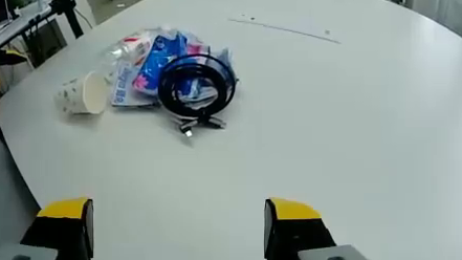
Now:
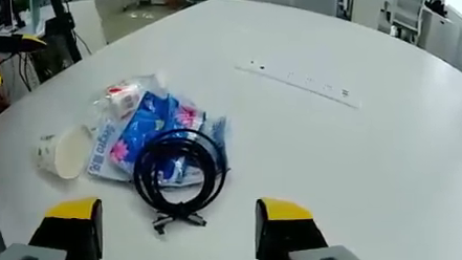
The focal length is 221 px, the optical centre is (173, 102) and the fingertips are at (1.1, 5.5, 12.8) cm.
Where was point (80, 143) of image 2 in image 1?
[101, 85]
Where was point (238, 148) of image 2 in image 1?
[242, 72]
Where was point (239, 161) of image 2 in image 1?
[245, 80]
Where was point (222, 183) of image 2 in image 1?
[233, 92]
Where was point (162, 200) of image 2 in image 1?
[186, 108]
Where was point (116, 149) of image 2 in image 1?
[137, 81]
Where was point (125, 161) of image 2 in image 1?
[147, 89]
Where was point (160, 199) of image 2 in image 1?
[184, 108]
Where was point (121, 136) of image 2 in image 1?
[139, 72]
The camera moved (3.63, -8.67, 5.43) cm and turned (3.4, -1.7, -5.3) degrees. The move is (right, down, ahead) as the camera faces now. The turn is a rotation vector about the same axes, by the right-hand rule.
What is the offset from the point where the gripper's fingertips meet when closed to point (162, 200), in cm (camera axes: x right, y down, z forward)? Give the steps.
Same point in image 1: (186, 108)
Lens distortion: too large to triangulate
Estimated depth ≈ 23.7 cm
Right of the camera ≈ -1.2 cm
Down from the camera ≈ 11.4 cm
From the fingertips = (right, down, depth) − fingertips = (-1.2, 11.4, 23.7) − (1.1, 5.5, 12.8) = (-2.3, 5.9, 10.9) cm
Between the fingers? no
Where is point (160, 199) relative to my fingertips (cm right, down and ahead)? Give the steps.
Same point in image 1: (184, 108)
Lens distortion: too large to triangulate
Estimated depth ≈ 23.7 cm
Right of the camera ≈ -1.4 cm
Down from the camera ≈ 11.2 cm
From the fingertips = (right, down, depth) − fingertips = (-1.4, 11.2, 23.7) − (1.1, 5.5, 12.8) = (-2.5, 5.7, 10.9) cm
Between the fingers? no
